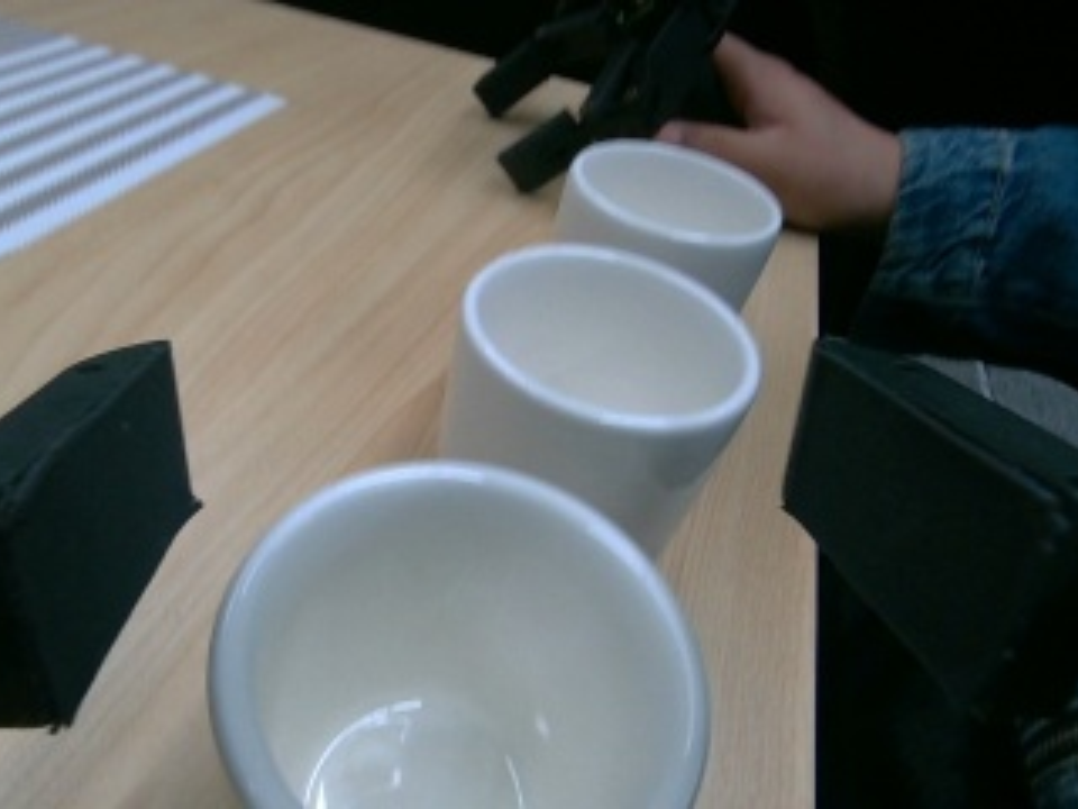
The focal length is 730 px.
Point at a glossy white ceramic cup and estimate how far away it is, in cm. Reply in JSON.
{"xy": [604, 372], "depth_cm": 18.1}
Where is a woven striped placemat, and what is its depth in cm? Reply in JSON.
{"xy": [25, 123], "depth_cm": 33.9}
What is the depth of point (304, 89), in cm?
41.8
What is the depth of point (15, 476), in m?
0.065
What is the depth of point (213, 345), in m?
0.239
